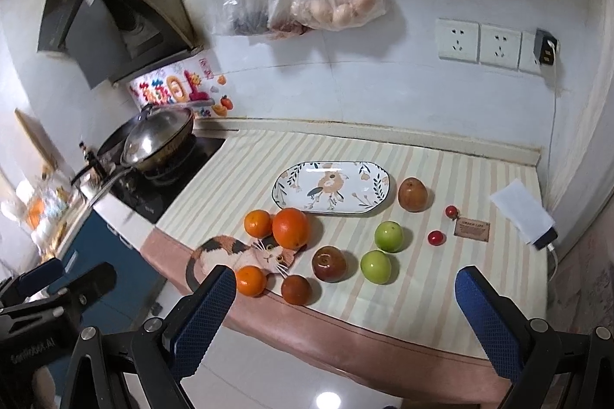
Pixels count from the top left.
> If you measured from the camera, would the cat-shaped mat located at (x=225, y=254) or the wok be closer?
The cat-shaped mat.
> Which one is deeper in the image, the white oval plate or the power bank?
The white oval plate.
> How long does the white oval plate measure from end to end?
~282 mm.
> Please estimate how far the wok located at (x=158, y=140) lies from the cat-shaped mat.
~456 mm.
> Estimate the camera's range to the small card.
~499 mm.
